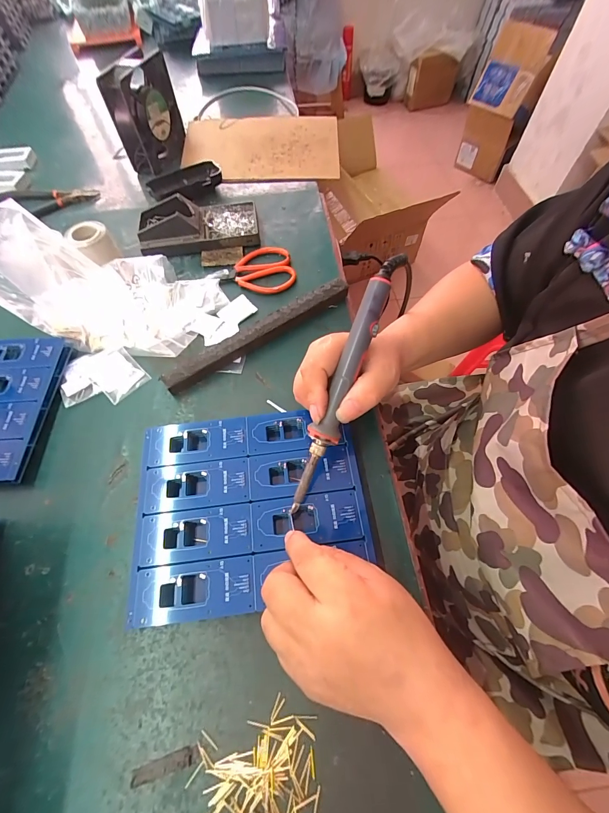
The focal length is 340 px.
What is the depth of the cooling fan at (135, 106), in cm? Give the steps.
Edge pixels: (127, 57), (160, 174)
Real span parallel to the image plane ~ 19.3 cm
Span in pixels = sqrt((160 - 127)**2 + (174 - 57)**2) = 122 px
Distance from the camera = focal length * real span / span in pixels = 340 * 19.3 / 122 = 53.8 cm
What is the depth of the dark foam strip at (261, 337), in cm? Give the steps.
Edge pixels: (165, 386), (346, 283)
Real span parallel to the image plane ~ 23.8 cm
Span in pixels = sqrt((346 - 165)**2 + (386 - 283)**2) = 208 px
Distance from the camera = focal length * real span / span in pixels = 340 * 23.8 / 208 = 38.9 cm
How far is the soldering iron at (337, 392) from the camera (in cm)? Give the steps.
Edge pixels: (404, 254), (291, 521)
Real span parallel to the image plane ~ 23.6 cm
Span in pixels = sqrt((404 - 291)**2 + (521 - 254)**2) = 290 px
Distance from the camera = focal length * real span / span in pixels = 340 * 23.6 / 290 = 27.7 cm
